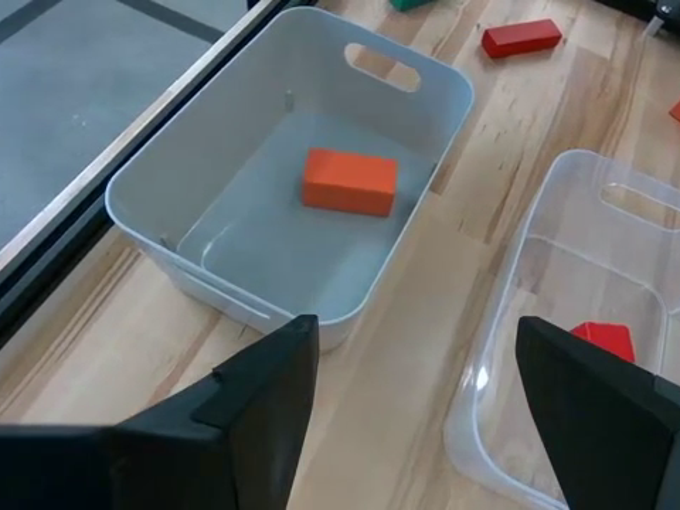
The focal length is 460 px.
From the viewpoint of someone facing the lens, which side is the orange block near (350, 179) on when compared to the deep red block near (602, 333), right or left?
Right.
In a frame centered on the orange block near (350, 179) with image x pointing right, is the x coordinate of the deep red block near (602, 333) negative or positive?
Positive.
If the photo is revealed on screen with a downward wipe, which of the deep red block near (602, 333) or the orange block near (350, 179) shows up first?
The orange block.
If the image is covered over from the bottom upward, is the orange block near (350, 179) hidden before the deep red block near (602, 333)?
No.
